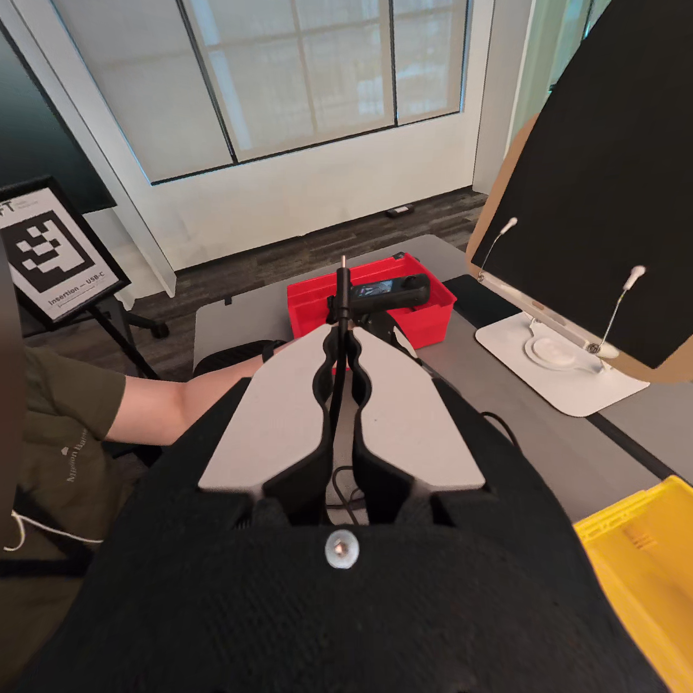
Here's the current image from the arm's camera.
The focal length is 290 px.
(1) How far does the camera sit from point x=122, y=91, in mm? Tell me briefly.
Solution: Point x=122, y=91 sits 2042 millimeters from the camera.
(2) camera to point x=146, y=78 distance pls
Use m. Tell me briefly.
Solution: Point x=146, y=78 appears at a camera distance of 2.049 meters.
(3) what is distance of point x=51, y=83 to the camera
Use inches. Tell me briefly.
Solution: The depth of point x=51, y=83 is 70.6 inches.
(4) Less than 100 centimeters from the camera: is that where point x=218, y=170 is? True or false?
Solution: false
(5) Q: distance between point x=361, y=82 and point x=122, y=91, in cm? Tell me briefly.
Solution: Point x=122, y=91 lies at a distance from point x=361, y=82 of about 183.2 centimeters.
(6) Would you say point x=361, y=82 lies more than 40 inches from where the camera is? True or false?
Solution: true
